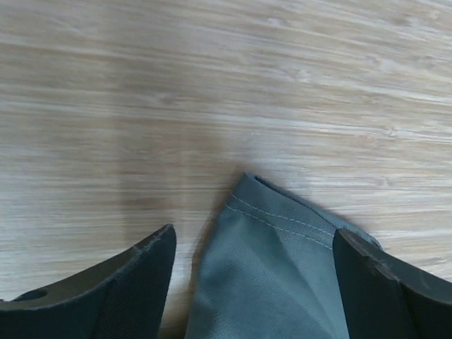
How far does the cloth located at (266,332) lie from the point of view of this shot (metres)? Round it.

Roughly 0.18 m.

